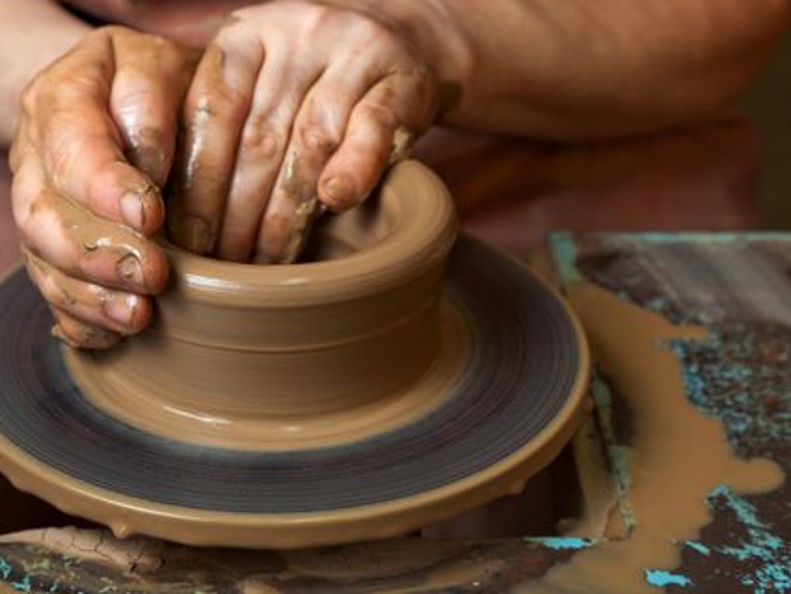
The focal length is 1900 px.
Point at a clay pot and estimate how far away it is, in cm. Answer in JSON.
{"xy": [296, 334], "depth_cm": 86.8}
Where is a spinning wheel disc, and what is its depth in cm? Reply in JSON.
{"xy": [281, 485], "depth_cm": 85.0}
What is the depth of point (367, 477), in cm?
85.6
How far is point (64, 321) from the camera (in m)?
0.92
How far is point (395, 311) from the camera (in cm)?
89.0
